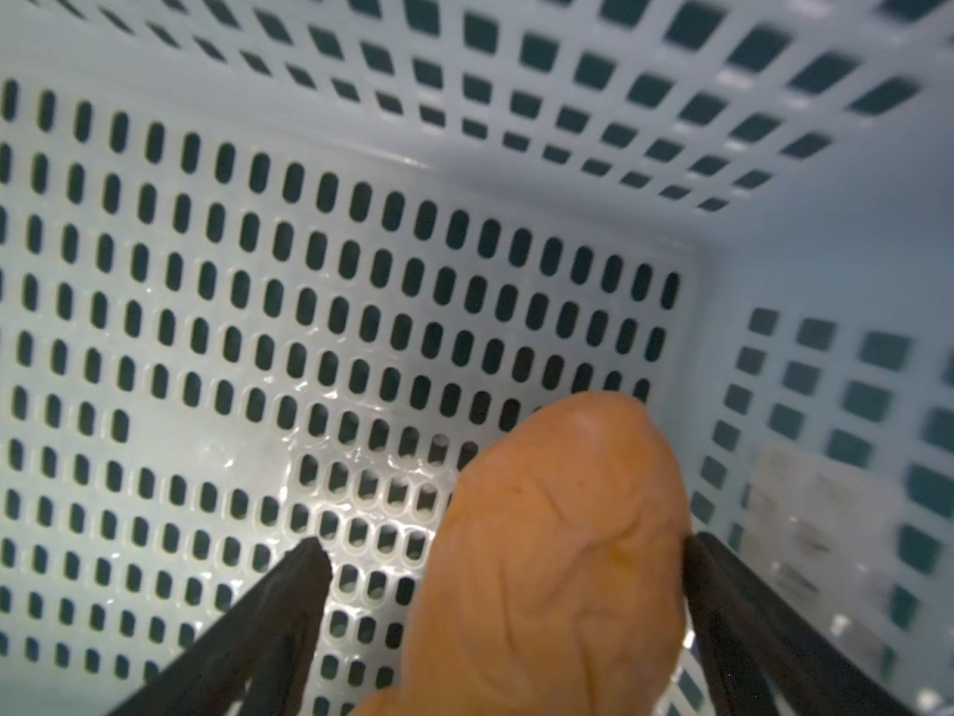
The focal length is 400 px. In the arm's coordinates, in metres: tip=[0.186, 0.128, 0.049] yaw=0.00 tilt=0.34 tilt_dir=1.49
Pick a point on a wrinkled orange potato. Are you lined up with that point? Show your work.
Wrinkled orange potato: pixel (557, 558)
Where the gripper would land: (498, 569)
Offset right in the image ≈ 0.012 m
Offset up in the image ≈ 0.009 m
Image right, in the arm's axes = (cos(yaw), sin(yaw)) = (cos(0.00), sin(0.00)) = (1.000, 0.000)
Image up, in the arm's axes = (-sin(yaw), cos(yaw)) = (0.000, 1.000)
Move = offset right × image right + offset up × image up = 0.012 × (1.000, 0.000) + 0.009 × (0.000, 1.000) = (0.012, 0.009) m
New position = tip + move = (0.186, 0.128) + (0.012, 0.009) = (0.198, 0.137) m
Distance to move = √(0.012² + 0.009²) = 0.015 m
Lined up (within 0.02 m)? 0.015 < 0.02, so yes
